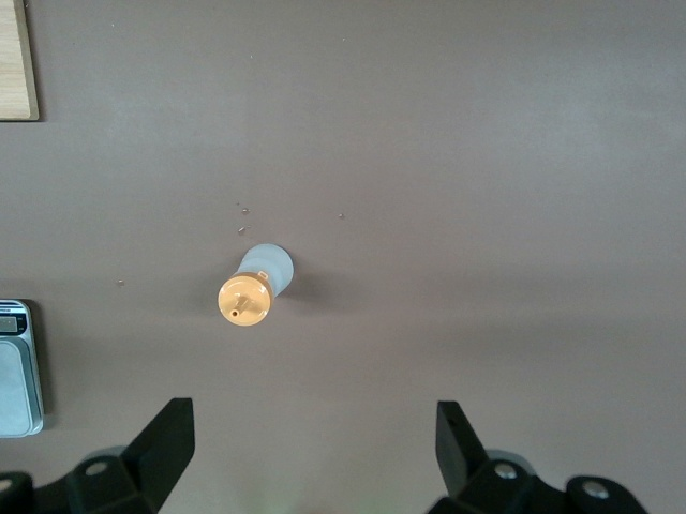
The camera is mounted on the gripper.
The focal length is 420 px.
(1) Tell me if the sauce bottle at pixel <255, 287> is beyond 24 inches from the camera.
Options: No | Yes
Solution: No
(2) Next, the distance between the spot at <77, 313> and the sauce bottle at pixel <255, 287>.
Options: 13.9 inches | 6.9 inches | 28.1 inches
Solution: 13.9 inches
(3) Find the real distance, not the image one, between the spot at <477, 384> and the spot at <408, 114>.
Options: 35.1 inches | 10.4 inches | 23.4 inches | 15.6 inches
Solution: 15.6 inches
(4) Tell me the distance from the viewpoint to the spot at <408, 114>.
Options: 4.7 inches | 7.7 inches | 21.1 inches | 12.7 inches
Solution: 21.1 inches
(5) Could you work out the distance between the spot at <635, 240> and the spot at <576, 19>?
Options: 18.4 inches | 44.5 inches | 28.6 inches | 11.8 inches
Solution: 11.8 inches
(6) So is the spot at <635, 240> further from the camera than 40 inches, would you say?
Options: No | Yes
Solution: No
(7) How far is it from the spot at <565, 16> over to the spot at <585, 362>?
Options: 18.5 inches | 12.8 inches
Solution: 18.5 inches
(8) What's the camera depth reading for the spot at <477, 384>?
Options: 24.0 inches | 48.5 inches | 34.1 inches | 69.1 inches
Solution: 24.0 inches
